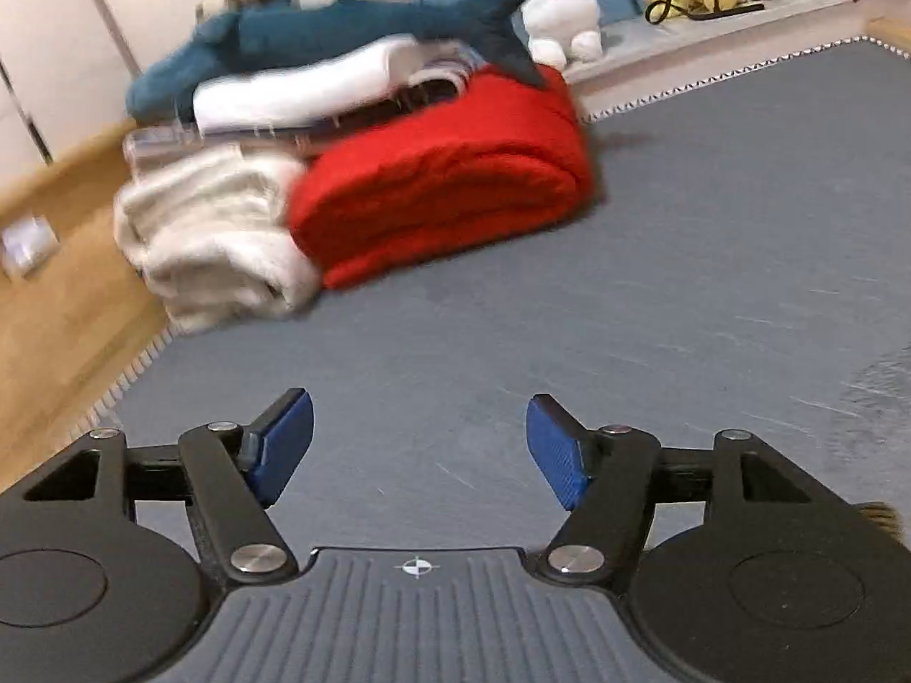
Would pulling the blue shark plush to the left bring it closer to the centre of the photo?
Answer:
no
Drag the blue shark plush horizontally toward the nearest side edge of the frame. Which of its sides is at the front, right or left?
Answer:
left
